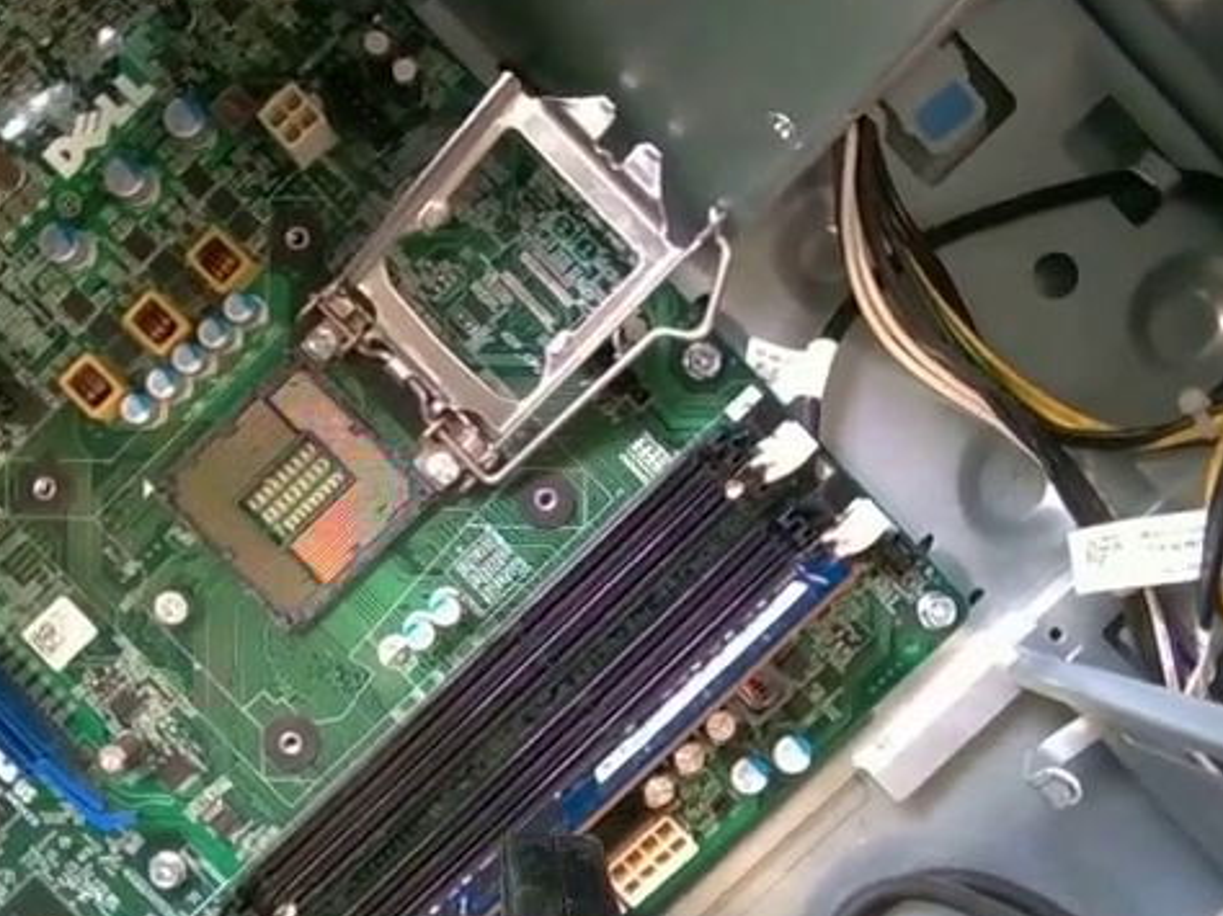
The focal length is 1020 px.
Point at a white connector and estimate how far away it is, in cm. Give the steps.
Location: (292, 114)
Opposite edges: (276, 97), (325, 153)
Size in the image = sqrt((325 - 276)^2 + (153 - 97)^2) = 74 px
Actual size ≈ 1.4 cm
Depth = focal length * actual size / size in the image = 1020 * 1.4 / 74 = 19.3 cm
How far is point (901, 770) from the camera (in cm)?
22.2
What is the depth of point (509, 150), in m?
0.211
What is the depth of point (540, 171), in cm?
21.1
